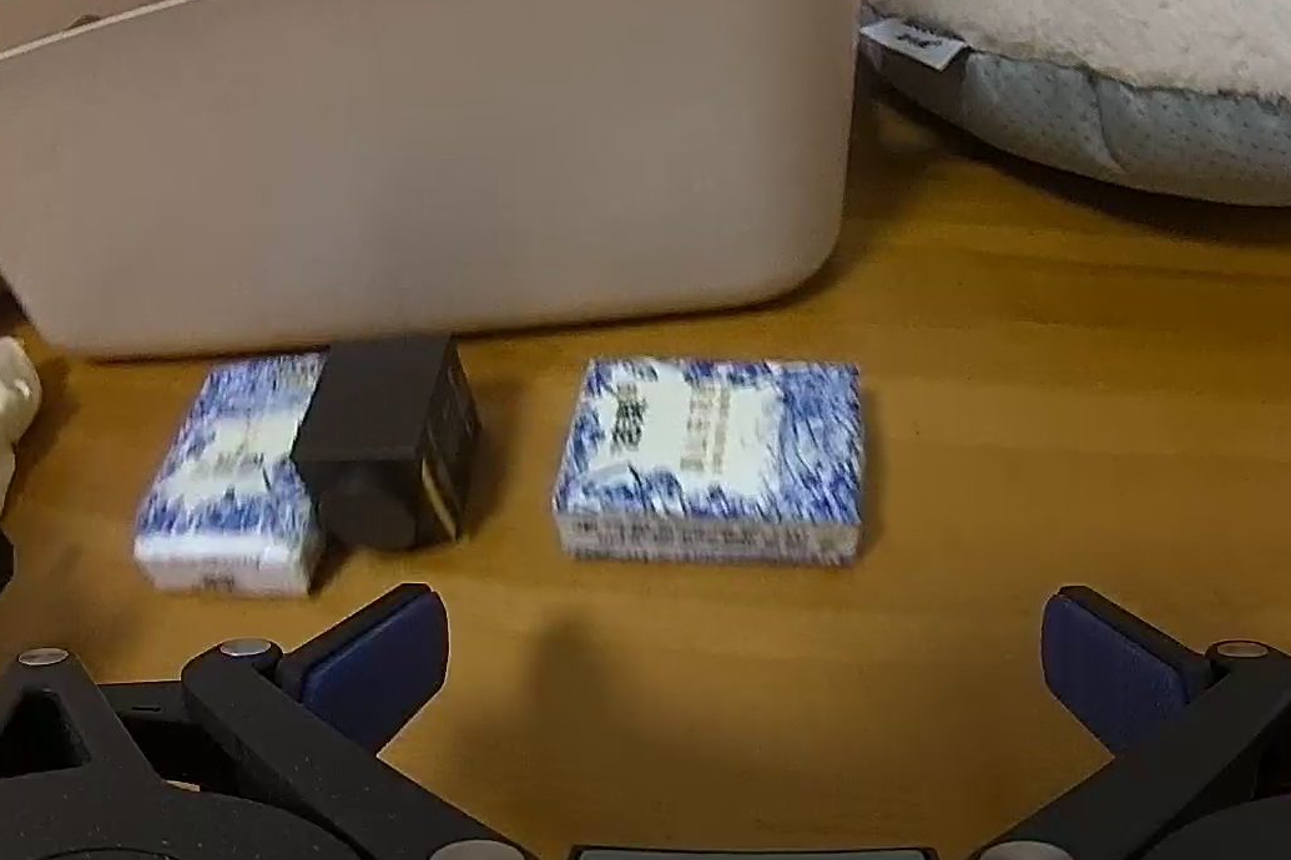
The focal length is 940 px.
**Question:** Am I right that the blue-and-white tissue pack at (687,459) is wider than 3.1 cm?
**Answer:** Yep.

